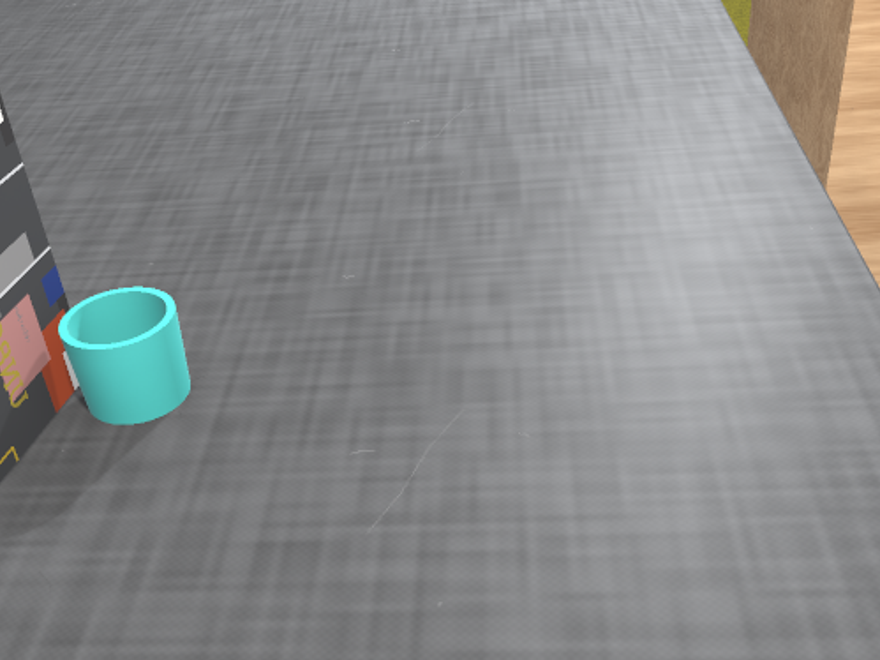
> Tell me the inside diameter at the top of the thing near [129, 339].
about 3.0 centimeters
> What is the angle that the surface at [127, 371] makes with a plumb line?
about 3°
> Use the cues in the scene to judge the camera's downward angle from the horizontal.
about 32°
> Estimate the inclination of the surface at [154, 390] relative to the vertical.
about 3°
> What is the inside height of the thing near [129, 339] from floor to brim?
about 2.1 centimeters
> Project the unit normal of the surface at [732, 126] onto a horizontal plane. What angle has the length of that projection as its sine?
about 0°
